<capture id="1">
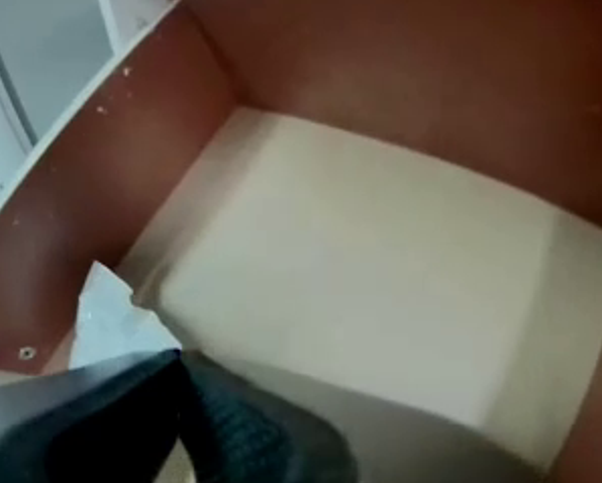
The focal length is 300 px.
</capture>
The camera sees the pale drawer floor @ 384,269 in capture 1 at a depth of 167 mm.
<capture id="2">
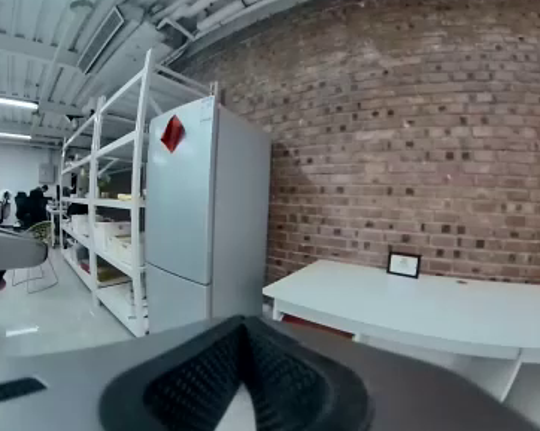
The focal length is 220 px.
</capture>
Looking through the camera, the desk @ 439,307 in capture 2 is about 672 mm away.
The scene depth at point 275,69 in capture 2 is 1442 mm.
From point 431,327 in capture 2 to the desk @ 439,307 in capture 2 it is 164 mm.
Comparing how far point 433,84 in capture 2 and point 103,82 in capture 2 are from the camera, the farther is point 103,82 in capture 2.
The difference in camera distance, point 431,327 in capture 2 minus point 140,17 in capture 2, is -893 mm.
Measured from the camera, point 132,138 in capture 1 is 150 mm away.
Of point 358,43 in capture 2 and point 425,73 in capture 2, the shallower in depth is point 425,73 in capture 2.
